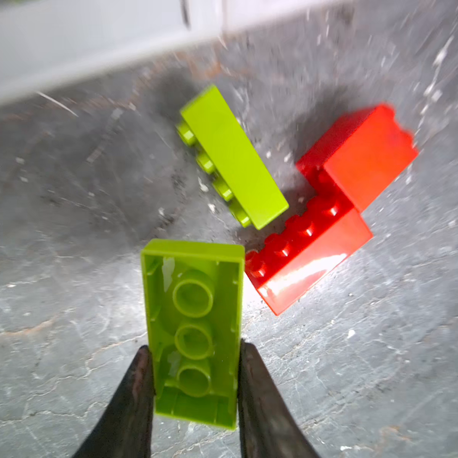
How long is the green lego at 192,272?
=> About 6.4 centimetres, I think.
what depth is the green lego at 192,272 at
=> It's roughly 8.3 centimetres from the lens.
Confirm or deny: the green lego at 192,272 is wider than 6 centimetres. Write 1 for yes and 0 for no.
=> 0
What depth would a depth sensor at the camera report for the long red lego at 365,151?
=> I'd say 12.6 centimetres.
